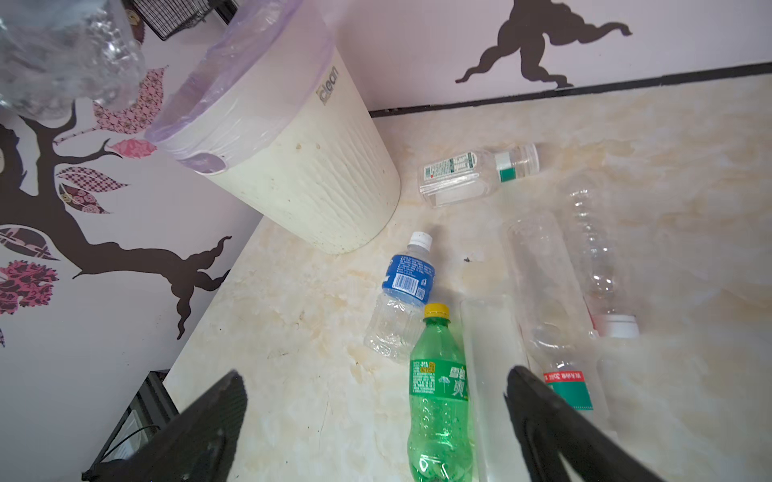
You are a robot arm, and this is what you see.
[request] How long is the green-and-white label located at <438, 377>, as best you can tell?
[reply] My estimate is 0.06 m.
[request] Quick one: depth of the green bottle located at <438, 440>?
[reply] About 0.25 m from the camera.
